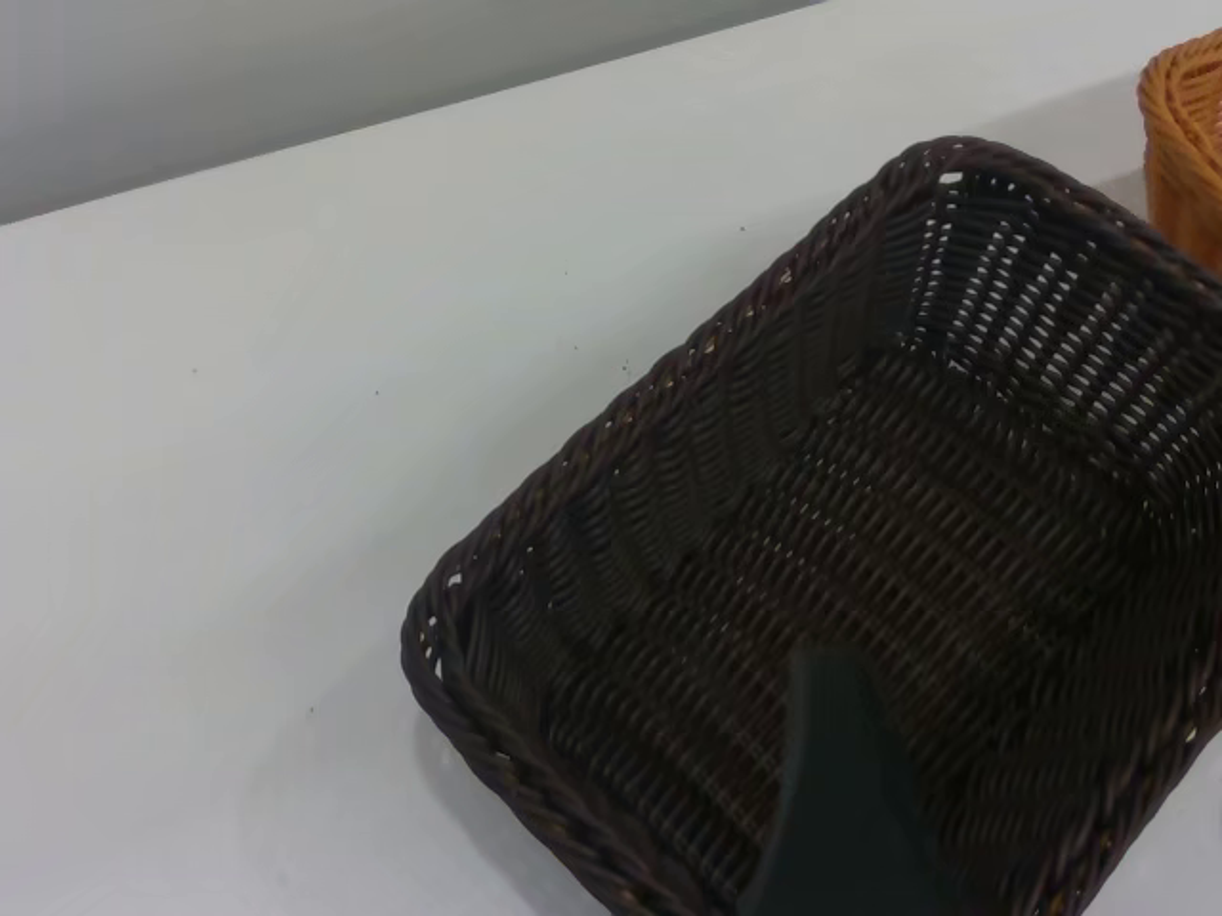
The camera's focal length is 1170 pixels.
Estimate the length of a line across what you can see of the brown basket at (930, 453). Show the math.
Physical span ≈ 20.7 cm
Edge pixels: (679, 348), (1133, 838)
Span in the image = √((1133 - 679)² + (838 - 348)²) = 668 px
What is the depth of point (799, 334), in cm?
44.7
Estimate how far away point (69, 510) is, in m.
0.488
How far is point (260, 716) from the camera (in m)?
0.443
